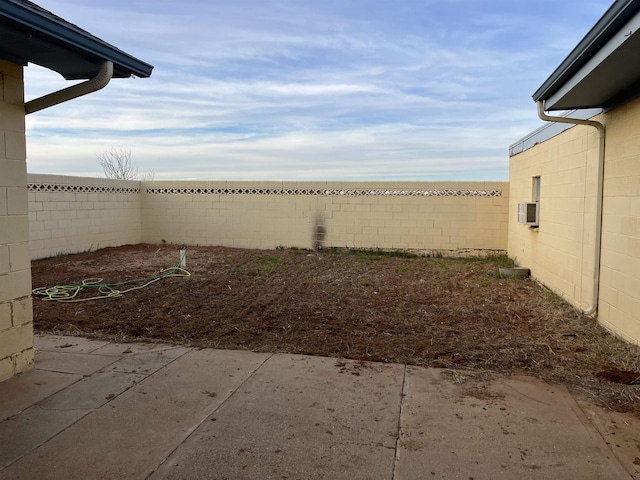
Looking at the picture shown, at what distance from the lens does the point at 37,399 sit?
388cm

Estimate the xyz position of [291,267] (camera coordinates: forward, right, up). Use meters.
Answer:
(10.98, -0.63, -0.61)

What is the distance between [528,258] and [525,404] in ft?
22.0

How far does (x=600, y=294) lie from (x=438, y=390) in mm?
3185

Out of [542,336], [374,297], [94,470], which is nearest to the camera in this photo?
[94,470]

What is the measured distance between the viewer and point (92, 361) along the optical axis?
4.77 metres

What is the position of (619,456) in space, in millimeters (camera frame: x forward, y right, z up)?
(3049, 1845, -1333)

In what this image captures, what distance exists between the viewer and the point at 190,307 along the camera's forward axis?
7.12 meters

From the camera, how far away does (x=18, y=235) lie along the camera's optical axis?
4.23 meters

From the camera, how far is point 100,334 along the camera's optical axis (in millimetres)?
5719

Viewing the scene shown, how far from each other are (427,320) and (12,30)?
5250 mm

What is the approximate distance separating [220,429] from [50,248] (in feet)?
32.6

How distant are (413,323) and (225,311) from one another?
257cm

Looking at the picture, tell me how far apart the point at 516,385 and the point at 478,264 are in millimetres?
7648

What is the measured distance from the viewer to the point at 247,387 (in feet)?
13.6

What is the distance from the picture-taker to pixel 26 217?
4289 millimetres

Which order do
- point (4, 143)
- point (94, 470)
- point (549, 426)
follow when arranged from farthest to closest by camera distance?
1. point (4, 143)
2. point (549, 426)
3. point (94, 470)

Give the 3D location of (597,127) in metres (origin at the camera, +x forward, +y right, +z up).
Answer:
(6.08, 3.41, 1.38)

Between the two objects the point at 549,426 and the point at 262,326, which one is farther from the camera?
the point at 262,326

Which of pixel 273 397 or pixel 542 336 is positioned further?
pixel 542 336

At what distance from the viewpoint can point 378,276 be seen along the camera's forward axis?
983 centimetres

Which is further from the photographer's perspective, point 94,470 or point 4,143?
point 4,143

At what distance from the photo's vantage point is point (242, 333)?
19.1 ft
